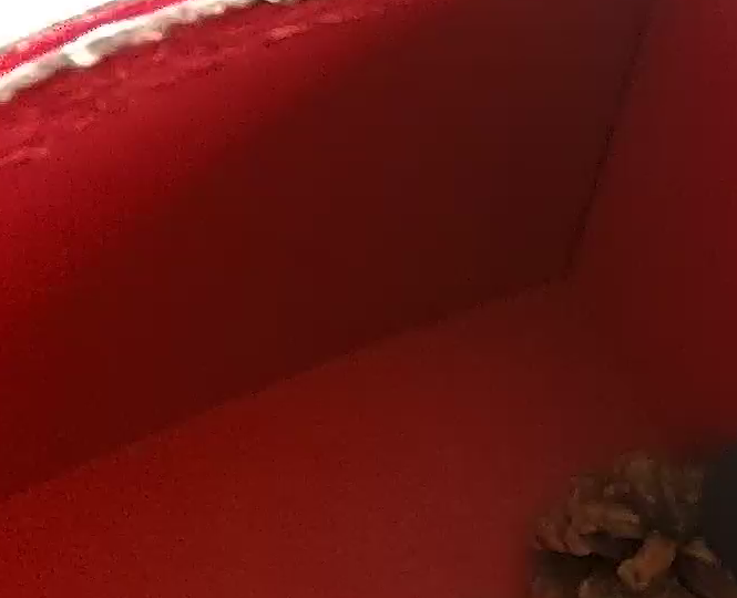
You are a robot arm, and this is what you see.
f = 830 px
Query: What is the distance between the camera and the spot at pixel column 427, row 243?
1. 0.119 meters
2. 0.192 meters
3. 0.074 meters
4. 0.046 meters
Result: 2.
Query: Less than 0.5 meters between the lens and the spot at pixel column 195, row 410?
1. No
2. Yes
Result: 2.
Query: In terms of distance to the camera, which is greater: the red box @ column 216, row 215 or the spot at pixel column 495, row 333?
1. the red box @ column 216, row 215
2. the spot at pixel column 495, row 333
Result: 2.
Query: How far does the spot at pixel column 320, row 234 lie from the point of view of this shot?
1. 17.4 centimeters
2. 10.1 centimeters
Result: 1.
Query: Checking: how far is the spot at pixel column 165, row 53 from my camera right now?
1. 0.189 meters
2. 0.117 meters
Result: 2.
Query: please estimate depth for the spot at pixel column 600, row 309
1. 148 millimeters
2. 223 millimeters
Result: 2.
